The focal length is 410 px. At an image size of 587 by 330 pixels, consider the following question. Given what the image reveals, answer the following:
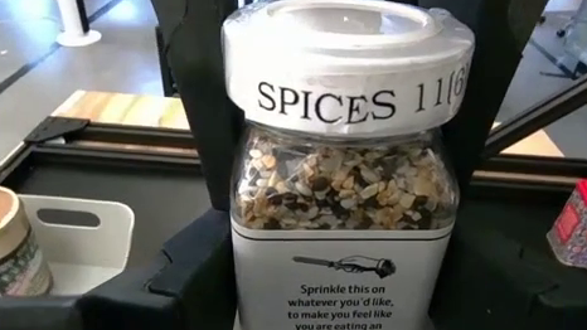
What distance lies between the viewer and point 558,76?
2.774m

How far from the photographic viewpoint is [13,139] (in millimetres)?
1987

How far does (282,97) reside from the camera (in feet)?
0.212

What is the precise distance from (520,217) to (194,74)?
49.1cm

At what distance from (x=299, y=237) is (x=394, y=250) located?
0.018m

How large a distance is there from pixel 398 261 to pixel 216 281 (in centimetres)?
3.5

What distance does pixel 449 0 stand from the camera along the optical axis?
0.088m

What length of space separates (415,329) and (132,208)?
0.424 m

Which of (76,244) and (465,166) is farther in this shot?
(76,244)

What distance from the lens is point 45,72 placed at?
2.606m

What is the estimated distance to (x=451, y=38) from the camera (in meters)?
0.068

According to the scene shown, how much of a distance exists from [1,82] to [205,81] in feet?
9.929

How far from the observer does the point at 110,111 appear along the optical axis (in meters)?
0.607

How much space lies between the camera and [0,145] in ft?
6.345

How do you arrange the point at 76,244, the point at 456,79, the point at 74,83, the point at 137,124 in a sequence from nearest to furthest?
1. the point at 456,79
2. the point at 76,244
3. the point at 137,124
4. the point at 74,83

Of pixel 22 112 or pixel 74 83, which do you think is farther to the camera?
pixel 74 83

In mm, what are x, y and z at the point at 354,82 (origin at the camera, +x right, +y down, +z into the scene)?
(9, -13, 62)

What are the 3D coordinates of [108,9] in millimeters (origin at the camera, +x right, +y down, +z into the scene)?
(-1709, -1440, 3667)

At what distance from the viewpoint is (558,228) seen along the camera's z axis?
0.431 m

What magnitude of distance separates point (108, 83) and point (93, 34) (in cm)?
91.4

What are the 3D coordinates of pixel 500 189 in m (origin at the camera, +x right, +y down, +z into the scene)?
(0.250, 0.029, 0.497)

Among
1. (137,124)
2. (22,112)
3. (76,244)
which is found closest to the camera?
(76,244)

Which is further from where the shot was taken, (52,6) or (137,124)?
(52,6)
